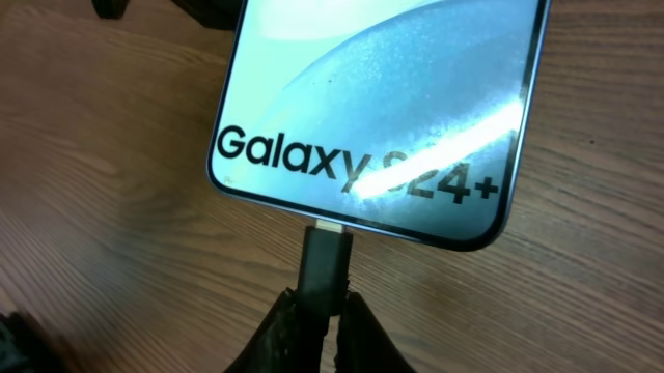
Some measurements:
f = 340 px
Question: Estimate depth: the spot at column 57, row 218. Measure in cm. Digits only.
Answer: 41.2

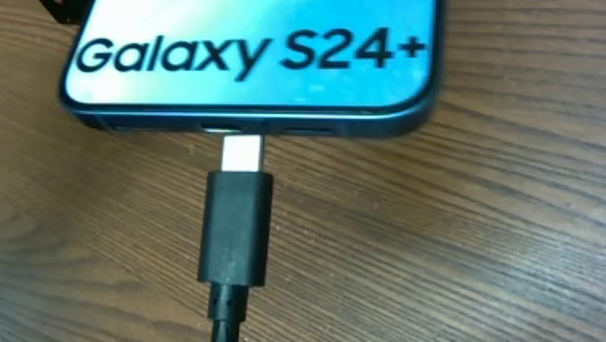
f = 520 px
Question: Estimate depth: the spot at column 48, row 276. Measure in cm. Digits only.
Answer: 35.8

